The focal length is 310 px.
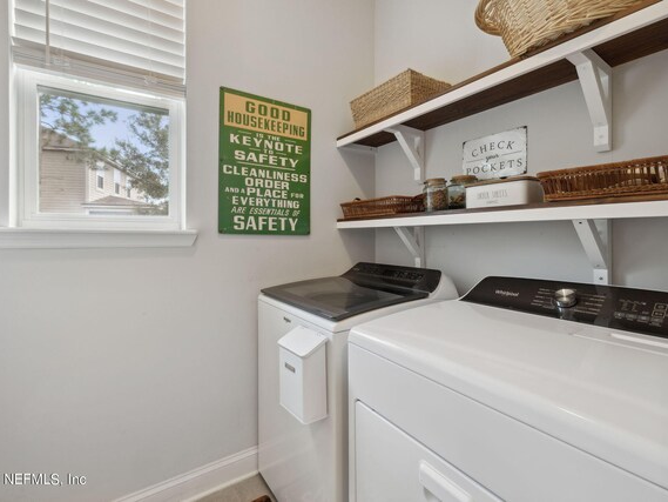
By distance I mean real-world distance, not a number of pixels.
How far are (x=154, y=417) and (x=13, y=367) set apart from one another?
1.81ft

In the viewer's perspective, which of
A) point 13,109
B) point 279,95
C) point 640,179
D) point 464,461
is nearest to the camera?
point 464,461

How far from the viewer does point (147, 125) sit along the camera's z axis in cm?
144

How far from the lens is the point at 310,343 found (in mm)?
1053

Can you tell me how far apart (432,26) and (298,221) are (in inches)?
50.1

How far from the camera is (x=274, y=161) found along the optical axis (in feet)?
5.43

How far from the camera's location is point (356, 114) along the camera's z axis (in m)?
1.77

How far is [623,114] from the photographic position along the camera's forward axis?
3.45 ft

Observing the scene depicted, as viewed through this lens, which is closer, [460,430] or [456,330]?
[460,430]

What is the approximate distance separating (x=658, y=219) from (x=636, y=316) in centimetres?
39

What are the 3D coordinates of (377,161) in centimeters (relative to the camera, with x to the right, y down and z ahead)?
(29, -59, 207)

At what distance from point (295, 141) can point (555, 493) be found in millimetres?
1672

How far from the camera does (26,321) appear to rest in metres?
1.15

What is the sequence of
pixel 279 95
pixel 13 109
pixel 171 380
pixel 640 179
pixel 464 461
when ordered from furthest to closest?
pixel 279 95
pixel 171 380
pixel 13 109
pixel 640 179
pixel 464 461

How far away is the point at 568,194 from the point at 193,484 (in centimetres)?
192

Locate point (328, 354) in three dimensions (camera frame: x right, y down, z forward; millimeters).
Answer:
(-20, 343, 1034)

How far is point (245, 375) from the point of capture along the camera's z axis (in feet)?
5.25

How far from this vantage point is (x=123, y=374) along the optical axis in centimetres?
132

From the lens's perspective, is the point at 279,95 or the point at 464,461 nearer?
the point at 464,461

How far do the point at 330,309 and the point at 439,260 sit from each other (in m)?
0.82

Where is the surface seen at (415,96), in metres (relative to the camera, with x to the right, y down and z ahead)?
(0.37, -0.70, 1.43)

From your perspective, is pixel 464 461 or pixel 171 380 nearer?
pixel 464 461

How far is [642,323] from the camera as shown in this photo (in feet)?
2.68
